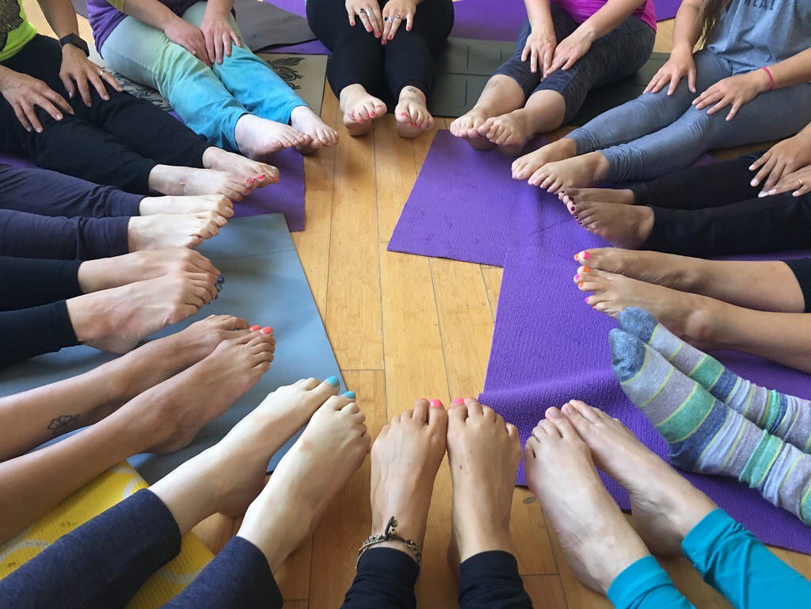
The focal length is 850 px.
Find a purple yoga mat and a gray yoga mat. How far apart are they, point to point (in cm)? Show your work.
Purple yoga mat: pixel (471, 205), depth: about 242.8 cm
Gray yoga mat: pixel (490, 55), depth: about 312.4 cm
Difference in the image plane: about 64.3 cm
Depth difference = 312.4 - 242.8 = 69.6 cm
Straight-line distance = sqrt(difference in the image plane^2 + depth difference^2) = sqrt(64.3^2 + 69.6^2) = 94.8 cm
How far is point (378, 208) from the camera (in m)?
2.44
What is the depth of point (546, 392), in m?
1.95
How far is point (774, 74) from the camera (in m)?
2.40
